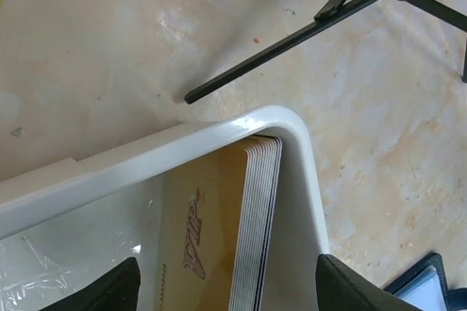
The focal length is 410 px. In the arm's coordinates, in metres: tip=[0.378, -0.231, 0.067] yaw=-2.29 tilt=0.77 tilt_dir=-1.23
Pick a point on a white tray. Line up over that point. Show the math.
White tray: at (66, 237)
Going straight down, the gripper lands at: (230, 265)
Gap right in the image ≈ -0.052 m
Gap up in the image ≈ 0.006 m
Image right, in the arm's axes = (cos(yaw), sin(yaw)) = (cos(-2.29), sin(-2.29)) = (-0.659, -0.752)
Image up, in the arm's axes = (-sin(yaw), cos(yaw)) = (0.752, -0.659)
Move = gap right × image right + gap up × image up = -0.052 × (-0.659, -0.752) + 0.006 × (0.752, -0.659) = (0.039, 0.035) m
Goal = tip + move = (0.378, -0.231) + (0.039, 0.035) = (0.417, -0.196) m
Length of the move = √(0.039² + 0.035²) = 0.052 m
Lined up before the move (within 0.02 m)? 0.052 ≥ 0.02, so no
